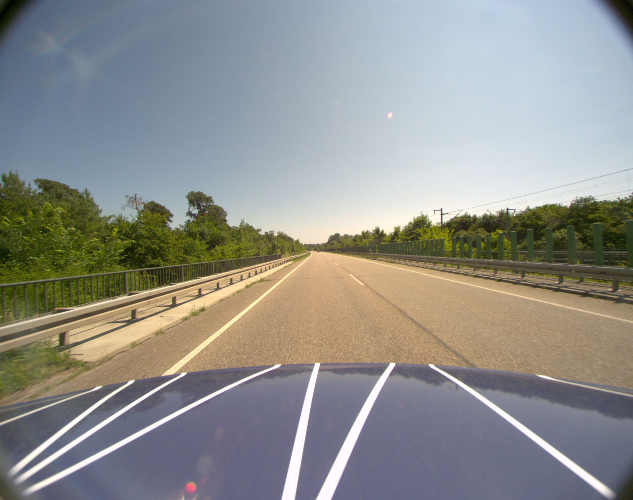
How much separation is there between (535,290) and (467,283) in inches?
86.6

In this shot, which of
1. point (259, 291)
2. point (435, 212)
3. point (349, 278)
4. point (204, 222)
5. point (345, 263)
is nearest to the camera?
point (259, 291)

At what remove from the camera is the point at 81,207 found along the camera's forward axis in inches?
997

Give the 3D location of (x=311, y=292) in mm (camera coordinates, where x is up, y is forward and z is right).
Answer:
(-1562, 8616, -232)

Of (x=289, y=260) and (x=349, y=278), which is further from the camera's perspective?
(x=289, y=260)

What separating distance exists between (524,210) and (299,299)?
66.0m

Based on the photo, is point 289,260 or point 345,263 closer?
point 345,263

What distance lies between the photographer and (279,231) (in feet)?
162

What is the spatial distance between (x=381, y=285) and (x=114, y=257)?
13338mm

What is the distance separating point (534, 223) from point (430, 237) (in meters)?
37.5

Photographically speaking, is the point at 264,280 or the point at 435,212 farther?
the point at 435,212

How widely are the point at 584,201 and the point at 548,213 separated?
17.1 feet

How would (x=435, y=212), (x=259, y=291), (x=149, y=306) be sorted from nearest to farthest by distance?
(x=149, y=306) → (x=259, y=291) → (x=435, y=212)

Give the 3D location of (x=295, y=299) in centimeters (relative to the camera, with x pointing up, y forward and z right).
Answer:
(-160, 754, -77)

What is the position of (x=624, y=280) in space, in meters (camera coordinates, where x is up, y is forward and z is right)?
(-0.70, 5.50, 7.59)

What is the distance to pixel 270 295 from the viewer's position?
27.5 feet

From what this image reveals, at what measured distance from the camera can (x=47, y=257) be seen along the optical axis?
9.18 metres

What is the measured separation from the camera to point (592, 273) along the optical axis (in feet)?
20.0

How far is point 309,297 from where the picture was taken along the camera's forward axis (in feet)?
25.5

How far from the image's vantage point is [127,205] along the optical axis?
182 feet

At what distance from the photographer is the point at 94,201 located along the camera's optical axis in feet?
104

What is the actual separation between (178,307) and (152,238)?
101 ft

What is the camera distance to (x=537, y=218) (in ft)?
151
